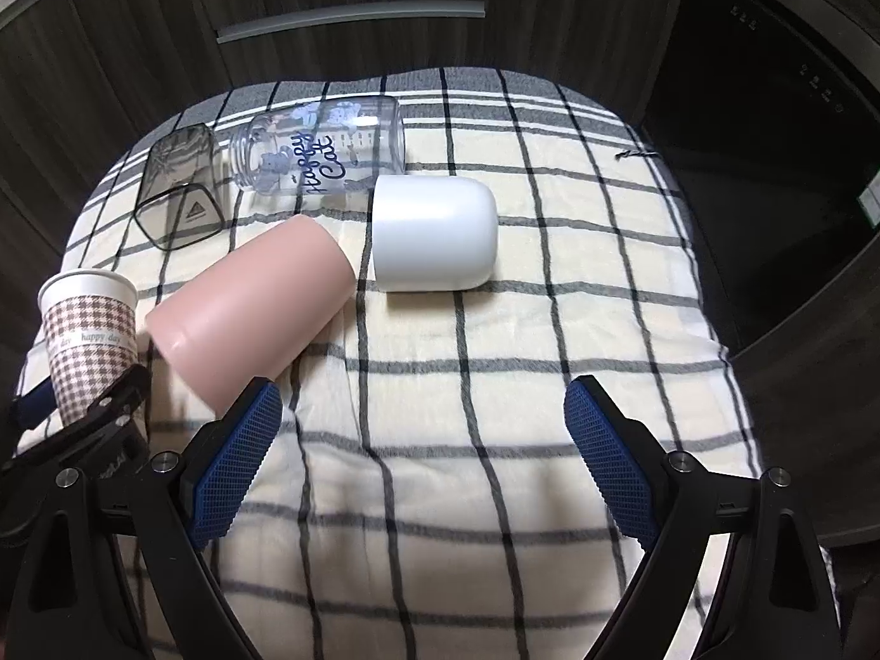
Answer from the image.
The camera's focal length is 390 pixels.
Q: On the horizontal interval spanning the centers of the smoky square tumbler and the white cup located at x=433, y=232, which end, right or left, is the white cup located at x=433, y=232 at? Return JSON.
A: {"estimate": "right"}
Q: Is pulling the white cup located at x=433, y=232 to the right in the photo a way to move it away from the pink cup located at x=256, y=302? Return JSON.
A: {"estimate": "yes"}
